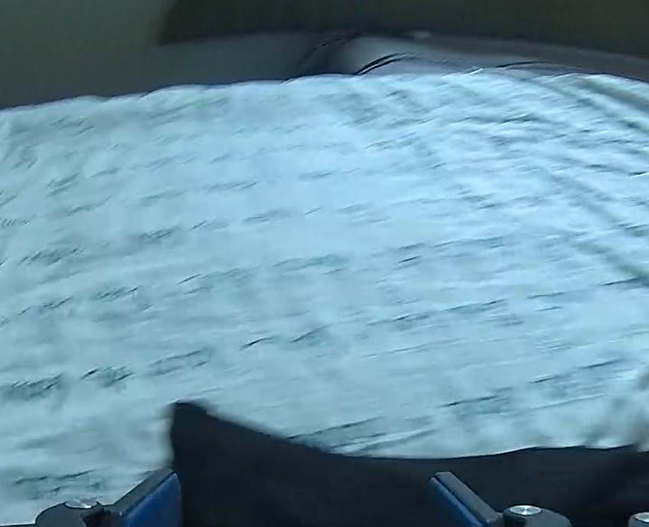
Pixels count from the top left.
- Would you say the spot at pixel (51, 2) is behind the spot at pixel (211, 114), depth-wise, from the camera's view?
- yes
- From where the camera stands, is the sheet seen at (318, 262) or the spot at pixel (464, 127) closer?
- the sheet seen at (318, 262)
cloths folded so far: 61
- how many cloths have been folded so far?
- 61 cloths
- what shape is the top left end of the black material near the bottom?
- a pointed corner
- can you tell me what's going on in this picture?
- a blurry close view of a pale, wrinkled cloth with faint dark markings, with a piece of black material and blue and black gripper parts along the bottom.
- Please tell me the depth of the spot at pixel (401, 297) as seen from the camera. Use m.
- 0.330 m
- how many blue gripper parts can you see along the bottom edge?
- two
